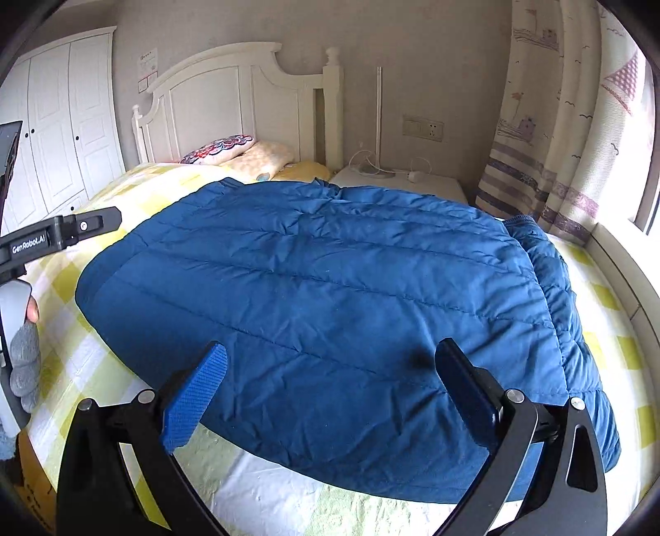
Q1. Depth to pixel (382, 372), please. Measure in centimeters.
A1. 11.4 centimeters from the camera.

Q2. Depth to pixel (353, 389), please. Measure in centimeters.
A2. 10.9 centimeters from the camera.

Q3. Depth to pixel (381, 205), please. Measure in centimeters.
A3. 26.0 centimeters from the camera.

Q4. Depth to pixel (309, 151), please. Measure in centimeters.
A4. 107.5 centimeters from the camera.

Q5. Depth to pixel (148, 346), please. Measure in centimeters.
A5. 13.2 centimeters from the camera.

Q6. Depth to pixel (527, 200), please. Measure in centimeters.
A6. 59.3 centimeters from the camera.

